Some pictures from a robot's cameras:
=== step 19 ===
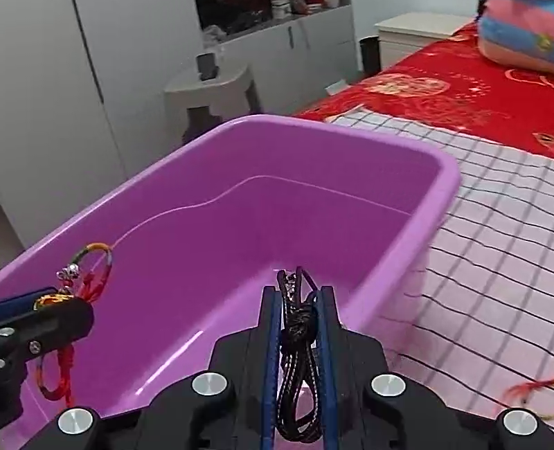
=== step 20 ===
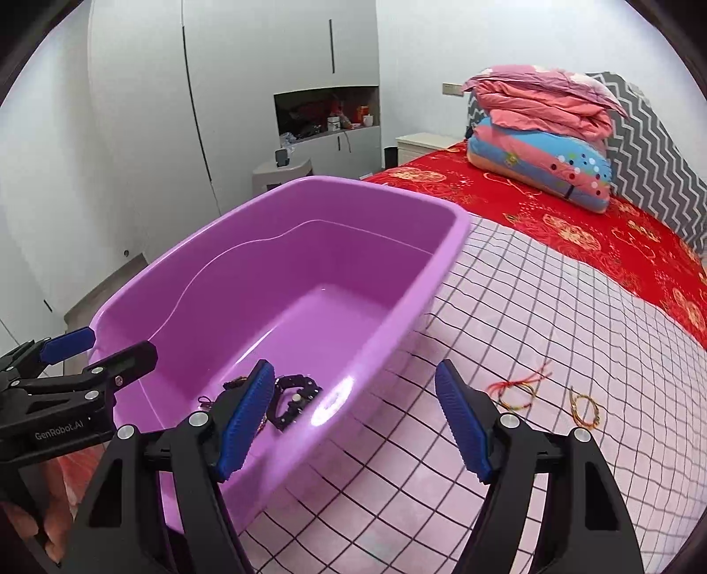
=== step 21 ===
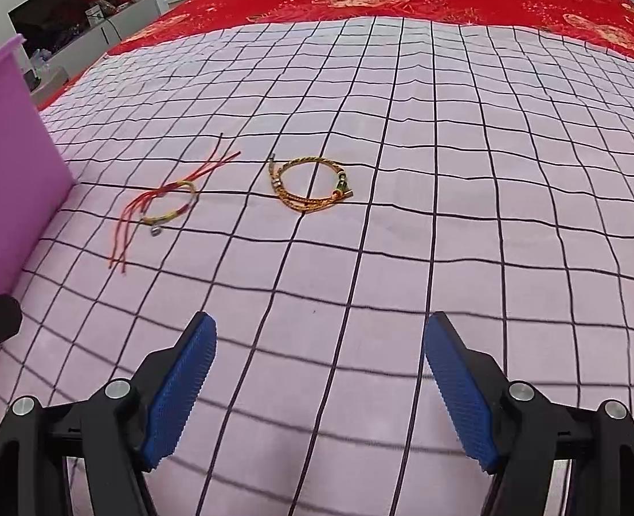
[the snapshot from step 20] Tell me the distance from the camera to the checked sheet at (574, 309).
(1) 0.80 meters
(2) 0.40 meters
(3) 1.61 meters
(2) 0.40 meters
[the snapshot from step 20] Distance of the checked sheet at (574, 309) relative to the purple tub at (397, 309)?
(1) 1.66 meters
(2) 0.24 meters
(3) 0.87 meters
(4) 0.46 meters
(4) 0.46 meters
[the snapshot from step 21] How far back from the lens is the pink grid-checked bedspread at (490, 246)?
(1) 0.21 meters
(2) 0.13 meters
(1) 0.21 meters
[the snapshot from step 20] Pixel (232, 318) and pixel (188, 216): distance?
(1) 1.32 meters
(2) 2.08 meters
(1) 1.32 meters
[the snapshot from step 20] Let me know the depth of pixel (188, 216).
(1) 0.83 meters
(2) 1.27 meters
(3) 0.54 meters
(2) 1.27 meters
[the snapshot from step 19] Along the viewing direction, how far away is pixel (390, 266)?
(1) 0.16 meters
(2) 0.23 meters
(2) 0.23 meters
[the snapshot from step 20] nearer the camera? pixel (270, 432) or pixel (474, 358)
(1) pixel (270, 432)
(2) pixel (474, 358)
(1) pixel (270, 432)
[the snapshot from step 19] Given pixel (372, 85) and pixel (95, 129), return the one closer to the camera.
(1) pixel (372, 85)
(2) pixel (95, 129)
(1) pixel (372, 85)
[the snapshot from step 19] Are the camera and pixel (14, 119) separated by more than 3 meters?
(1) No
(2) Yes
(1) No
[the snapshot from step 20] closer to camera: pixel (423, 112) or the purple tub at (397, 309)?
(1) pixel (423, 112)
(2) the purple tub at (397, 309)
(2) the purple tub at (397, 309)
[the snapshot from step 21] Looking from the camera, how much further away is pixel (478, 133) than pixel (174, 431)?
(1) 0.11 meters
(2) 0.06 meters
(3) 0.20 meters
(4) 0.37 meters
(3) 0.20 meters
